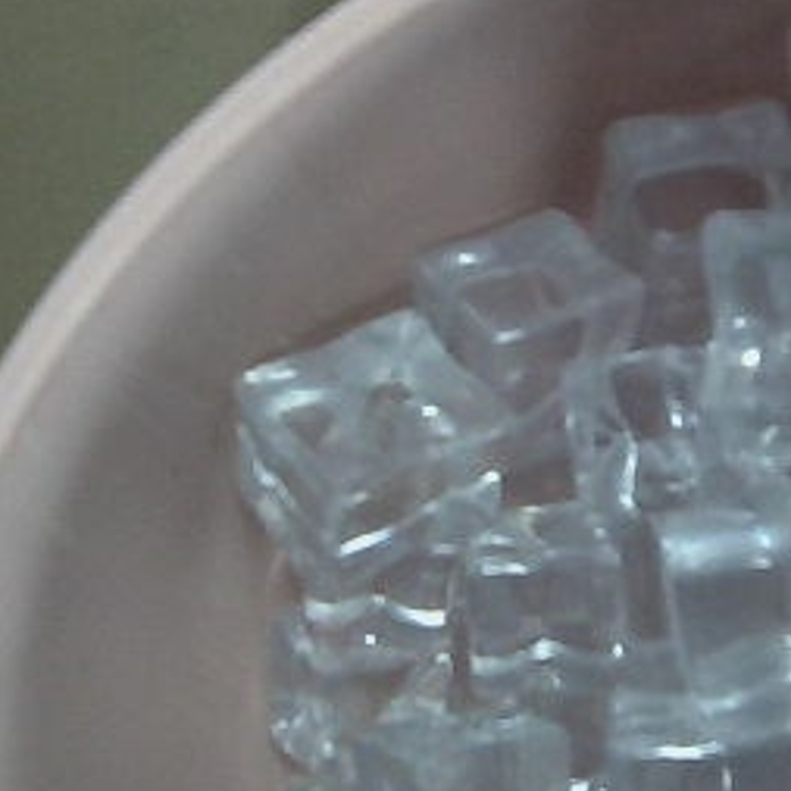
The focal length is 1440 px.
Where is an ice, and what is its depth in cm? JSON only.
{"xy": [364, 433], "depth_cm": 16.6}
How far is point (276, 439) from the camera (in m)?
0.162
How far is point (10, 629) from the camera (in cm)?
13.4
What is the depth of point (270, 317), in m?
0.152
